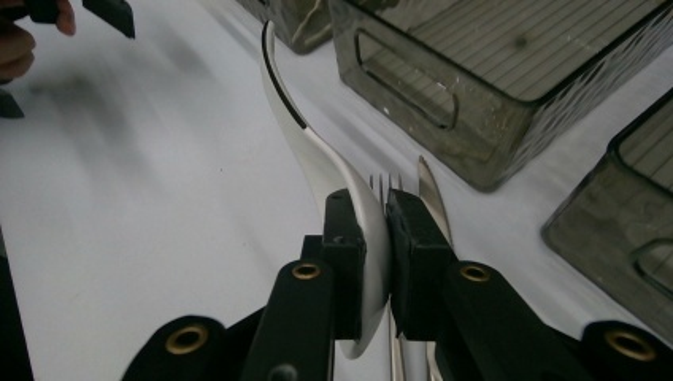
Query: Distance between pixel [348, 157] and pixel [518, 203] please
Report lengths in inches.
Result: 4.3 inches
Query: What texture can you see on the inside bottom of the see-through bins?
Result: The bottoms have a pattern of parallel ridges or lines.
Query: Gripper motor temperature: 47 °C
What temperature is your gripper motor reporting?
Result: 47 °C
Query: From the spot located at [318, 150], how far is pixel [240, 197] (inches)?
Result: 5.3 inches
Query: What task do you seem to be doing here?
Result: Picking up or sorting utensils
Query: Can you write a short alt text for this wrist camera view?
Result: A black gripper holds a white utensil above a fork and knife, near clear gray bins on a white surface.
